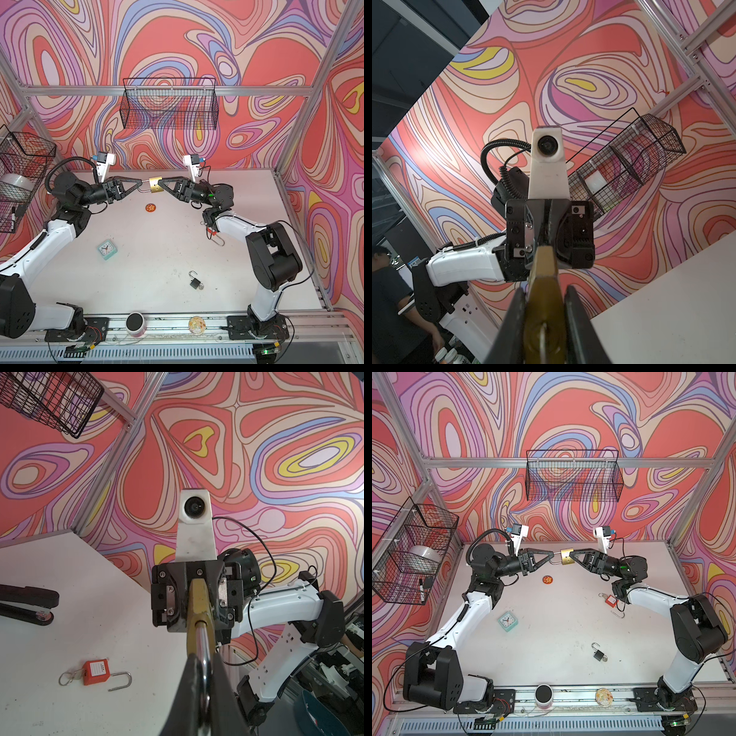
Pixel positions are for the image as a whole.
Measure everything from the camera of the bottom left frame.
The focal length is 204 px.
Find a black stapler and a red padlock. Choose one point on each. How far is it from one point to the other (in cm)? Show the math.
Black stapler: at (10, 600), depth ≈ 40.9 cm
Red padlock: at (96, 673), depth ≈ 42.3 cm
Offset across the image ≈ 22.1 cm
Depth offset = 42.3 - 40.9 = 1.4 cm
Distance = sqrt(offset across the image^2 + depth offset^2) = sqrt(22.1^2 + 1.4^2) = 22.1 cm
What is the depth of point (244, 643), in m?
0.86
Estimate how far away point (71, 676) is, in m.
0.41
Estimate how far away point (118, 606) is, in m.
0.64
